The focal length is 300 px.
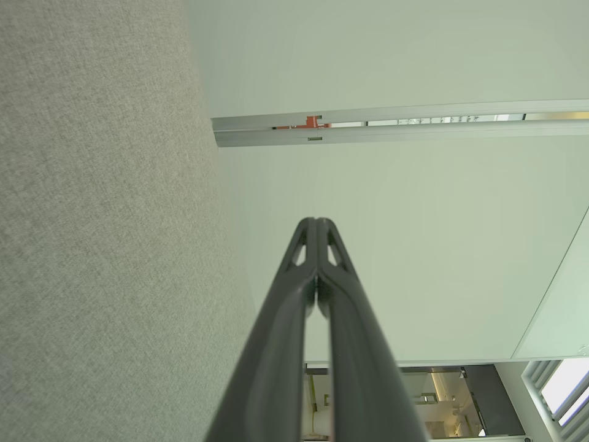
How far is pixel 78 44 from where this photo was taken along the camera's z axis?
17.5 centimetres

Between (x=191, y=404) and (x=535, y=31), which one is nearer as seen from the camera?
(x=191, y=404)

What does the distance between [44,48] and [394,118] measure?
0.664m

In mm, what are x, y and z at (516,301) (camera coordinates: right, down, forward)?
(799, 290, 1029)

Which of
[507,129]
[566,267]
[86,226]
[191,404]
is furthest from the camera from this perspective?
[566,267]

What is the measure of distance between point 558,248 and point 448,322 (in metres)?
0.444

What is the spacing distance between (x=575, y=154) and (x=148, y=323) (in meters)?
0.991

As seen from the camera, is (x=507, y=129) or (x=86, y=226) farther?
(x=507, y=129)

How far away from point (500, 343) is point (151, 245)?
140.6 cm

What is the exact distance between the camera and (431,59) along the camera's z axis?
605 mm

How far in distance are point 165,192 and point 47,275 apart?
0.122m

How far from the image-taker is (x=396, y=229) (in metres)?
0.867

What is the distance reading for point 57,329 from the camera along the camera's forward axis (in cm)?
16.4

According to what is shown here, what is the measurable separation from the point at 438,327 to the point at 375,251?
0.477 m

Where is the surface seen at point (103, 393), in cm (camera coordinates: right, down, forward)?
(-12.2, 11.0, 19.4)

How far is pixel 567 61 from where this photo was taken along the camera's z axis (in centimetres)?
58.1

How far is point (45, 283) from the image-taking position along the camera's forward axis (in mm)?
157

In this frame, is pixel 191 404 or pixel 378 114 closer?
pixel 191 404

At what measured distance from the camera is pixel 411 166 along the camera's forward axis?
75.4 centimetres

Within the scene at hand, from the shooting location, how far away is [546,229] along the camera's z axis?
836 millimetres

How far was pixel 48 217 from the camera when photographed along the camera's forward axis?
0.158m

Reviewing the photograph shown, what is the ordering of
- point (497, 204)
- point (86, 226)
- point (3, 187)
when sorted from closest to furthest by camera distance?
point (3, 187) → point (86, 226) → point (497, 204)

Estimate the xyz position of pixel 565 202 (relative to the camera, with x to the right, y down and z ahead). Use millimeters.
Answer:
(767, -52, 787)
